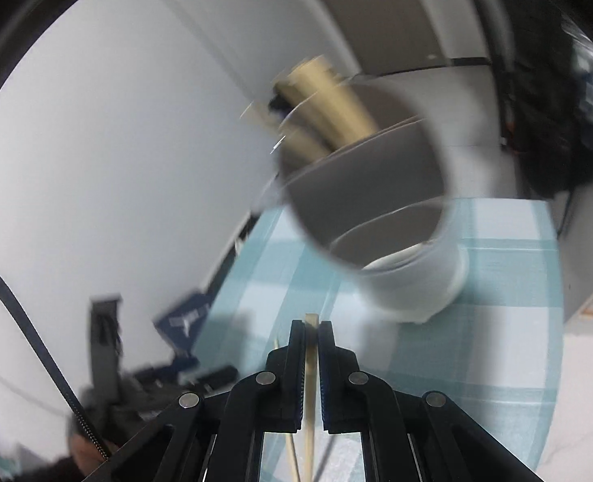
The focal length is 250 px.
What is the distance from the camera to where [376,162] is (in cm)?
15.1

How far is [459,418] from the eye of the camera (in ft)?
0.155

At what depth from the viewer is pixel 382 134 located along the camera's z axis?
0.141 m

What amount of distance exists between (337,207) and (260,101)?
134.5 cm

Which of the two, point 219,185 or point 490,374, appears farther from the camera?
point 219,185

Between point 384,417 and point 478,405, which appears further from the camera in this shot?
point 478,405

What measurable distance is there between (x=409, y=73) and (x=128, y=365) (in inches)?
109.57

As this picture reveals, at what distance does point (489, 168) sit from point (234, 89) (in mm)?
1244

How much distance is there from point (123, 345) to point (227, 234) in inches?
27.44

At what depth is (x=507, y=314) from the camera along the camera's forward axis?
0.507 ft

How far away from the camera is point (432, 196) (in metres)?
0.133

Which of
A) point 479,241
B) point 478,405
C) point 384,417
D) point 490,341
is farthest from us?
point 479,241

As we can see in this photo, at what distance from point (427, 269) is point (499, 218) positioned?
0.536 feet

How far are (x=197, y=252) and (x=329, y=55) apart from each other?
1.964 metres

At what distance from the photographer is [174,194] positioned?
0.949 metres

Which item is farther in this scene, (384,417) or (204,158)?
(204,158)

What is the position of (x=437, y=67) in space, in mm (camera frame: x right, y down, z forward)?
(1190, -1569, 1544)

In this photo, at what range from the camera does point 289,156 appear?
0.178m

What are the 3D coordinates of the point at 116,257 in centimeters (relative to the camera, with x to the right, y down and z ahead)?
(-69.4, 4.6, 77.5)

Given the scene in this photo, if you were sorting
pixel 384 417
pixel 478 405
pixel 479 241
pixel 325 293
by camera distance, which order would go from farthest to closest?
pixel 325 293 → pixel 479 241 → pixel 478 405 → pixel 384 417

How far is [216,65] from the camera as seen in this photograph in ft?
3.320

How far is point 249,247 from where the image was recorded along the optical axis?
0.422 m

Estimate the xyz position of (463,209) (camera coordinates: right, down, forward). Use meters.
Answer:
(0.192, -0.041, 0.243)
